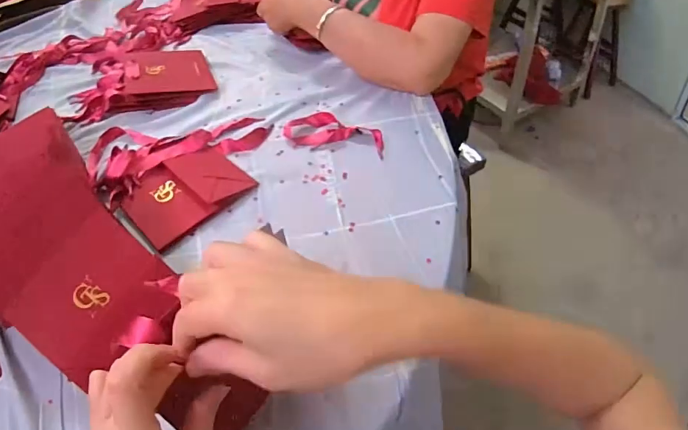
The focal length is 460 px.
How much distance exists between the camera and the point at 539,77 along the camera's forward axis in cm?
210.5

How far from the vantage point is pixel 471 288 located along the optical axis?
124.7 cm

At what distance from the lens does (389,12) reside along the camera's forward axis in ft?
2.471

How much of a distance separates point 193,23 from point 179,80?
9.56 inches

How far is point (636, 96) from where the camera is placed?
2452 millimetres

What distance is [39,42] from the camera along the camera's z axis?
87.4 centimetres

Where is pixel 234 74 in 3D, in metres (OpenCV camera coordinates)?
(-0.173, -0.224, 0.685)

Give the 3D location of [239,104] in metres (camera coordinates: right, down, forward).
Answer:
(-0.150, -0.160, 0.633)

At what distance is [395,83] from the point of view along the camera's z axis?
0.623m

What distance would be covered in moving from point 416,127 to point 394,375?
35.0 centimetres

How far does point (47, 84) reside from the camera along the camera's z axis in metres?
0.720

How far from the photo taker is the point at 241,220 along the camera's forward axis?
0.485 m

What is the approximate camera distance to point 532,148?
181.9 cm

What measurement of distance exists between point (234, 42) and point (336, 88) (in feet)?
0.845

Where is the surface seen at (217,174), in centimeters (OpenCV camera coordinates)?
(-14.8, -4.7, 51.7)
